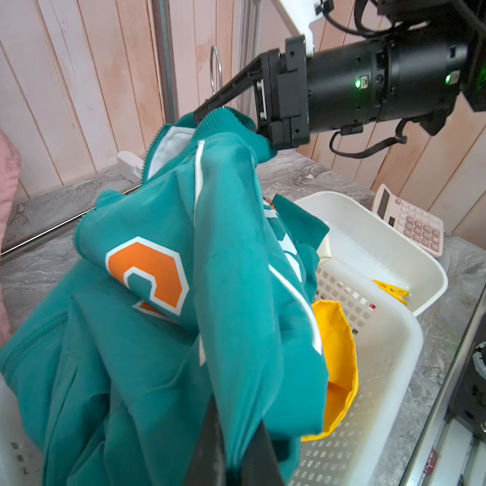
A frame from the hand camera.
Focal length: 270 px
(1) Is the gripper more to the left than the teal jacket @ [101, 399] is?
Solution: No.
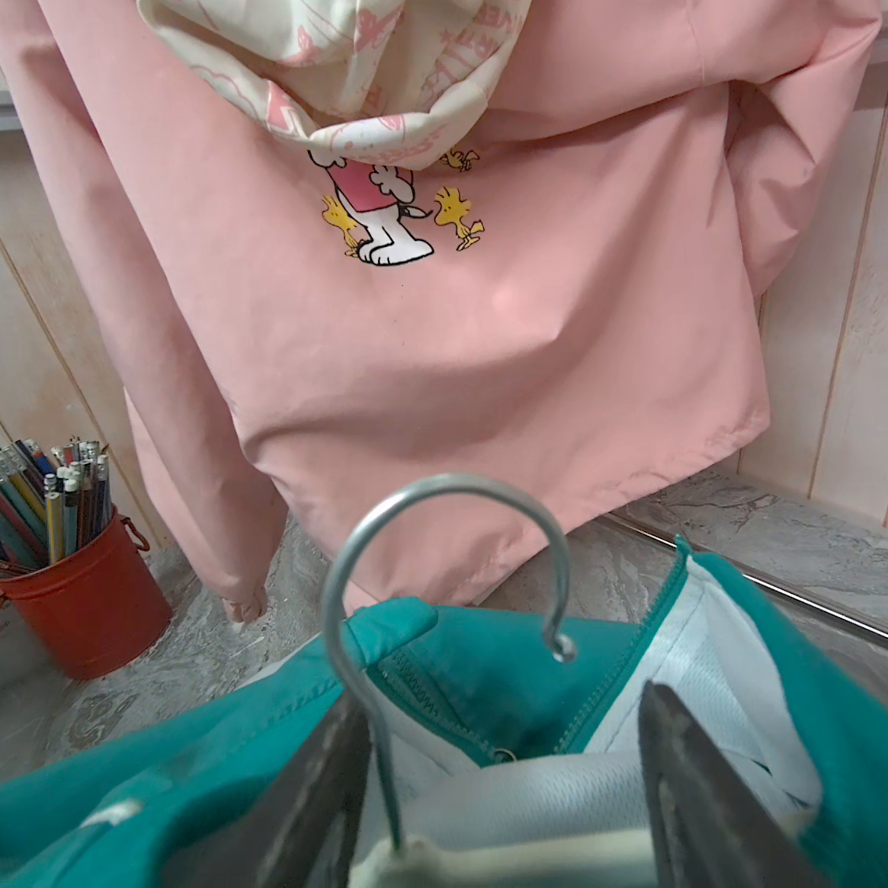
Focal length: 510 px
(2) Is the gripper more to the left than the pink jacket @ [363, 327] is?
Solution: No.
